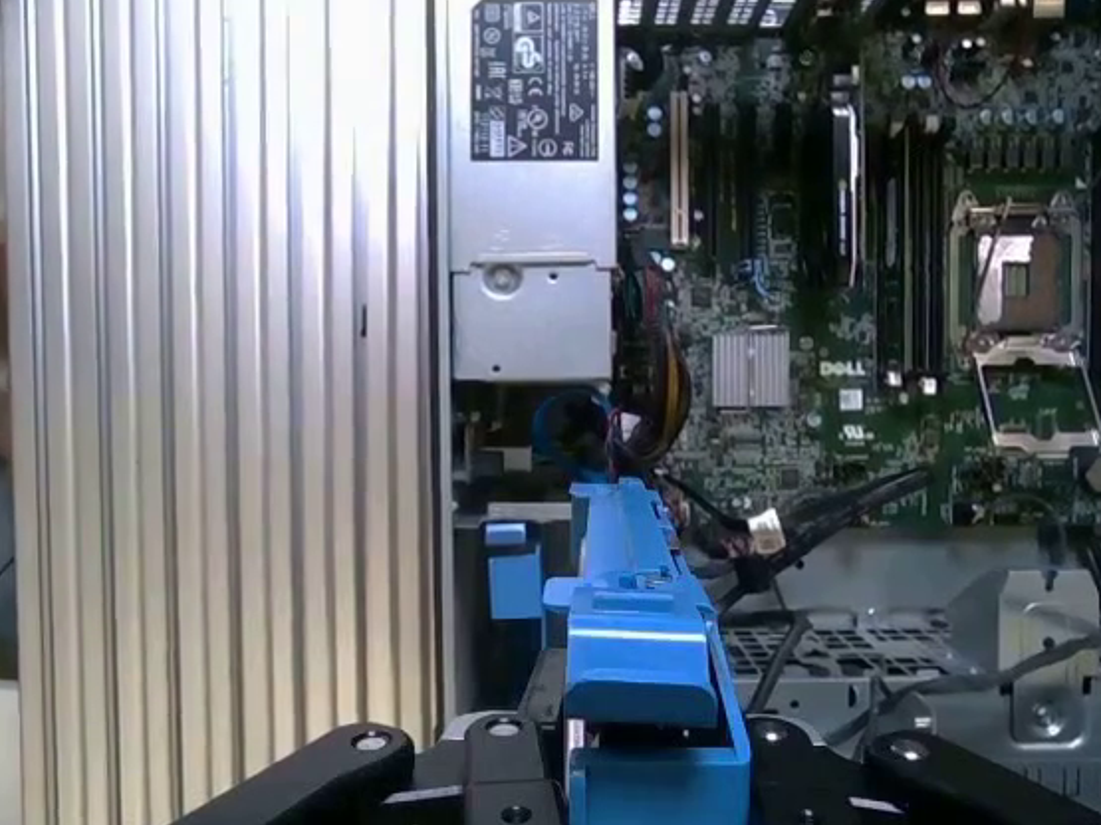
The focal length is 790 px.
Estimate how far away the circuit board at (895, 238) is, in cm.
44.6
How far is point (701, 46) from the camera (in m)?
0.440
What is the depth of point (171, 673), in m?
0.484
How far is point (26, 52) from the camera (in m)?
0.470
